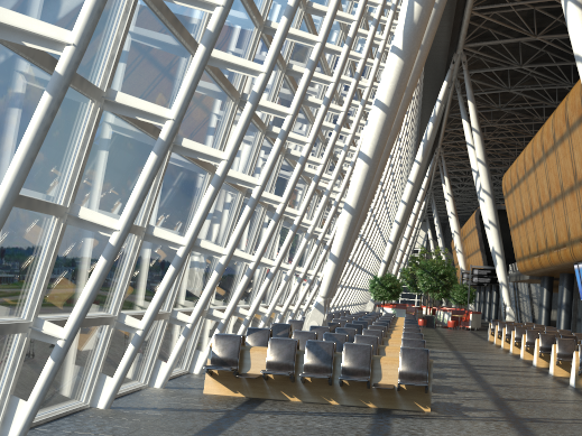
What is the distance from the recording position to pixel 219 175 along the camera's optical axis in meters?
11.8

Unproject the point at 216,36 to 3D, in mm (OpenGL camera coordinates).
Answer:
(-675, 1646, -9165)

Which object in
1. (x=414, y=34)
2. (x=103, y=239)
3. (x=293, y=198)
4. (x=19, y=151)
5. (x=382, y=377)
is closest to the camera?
(x=19, y=151)

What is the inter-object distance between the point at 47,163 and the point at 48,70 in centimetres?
101

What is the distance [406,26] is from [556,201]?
15.7 metres

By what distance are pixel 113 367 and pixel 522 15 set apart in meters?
46.3

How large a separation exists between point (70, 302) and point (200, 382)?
569 cm

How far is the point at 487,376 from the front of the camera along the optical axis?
69.2 feet

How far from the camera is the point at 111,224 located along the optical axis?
916 centimetres

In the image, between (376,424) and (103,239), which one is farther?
(376,424)

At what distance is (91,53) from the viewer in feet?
29.0

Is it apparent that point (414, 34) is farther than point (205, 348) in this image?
Yes

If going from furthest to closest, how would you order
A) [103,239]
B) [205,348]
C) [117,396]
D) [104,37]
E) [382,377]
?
[205,348] → [382,377] → [117,396] → [103,239] → [104,37]

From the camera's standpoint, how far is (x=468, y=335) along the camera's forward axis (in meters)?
44.7

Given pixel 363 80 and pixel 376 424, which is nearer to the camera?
pixel 376 424

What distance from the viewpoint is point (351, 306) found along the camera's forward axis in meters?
57.2

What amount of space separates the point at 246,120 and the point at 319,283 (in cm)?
1899

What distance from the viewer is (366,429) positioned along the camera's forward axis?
11442 mm

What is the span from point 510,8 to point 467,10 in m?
9.05

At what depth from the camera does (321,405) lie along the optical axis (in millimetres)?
13636

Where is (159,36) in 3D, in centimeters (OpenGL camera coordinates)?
(-137, 189, -1051)

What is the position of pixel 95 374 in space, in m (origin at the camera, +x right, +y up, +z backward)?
(-2.35, -1.90, -11.81)

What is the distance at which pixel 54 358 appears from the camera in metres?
9.06
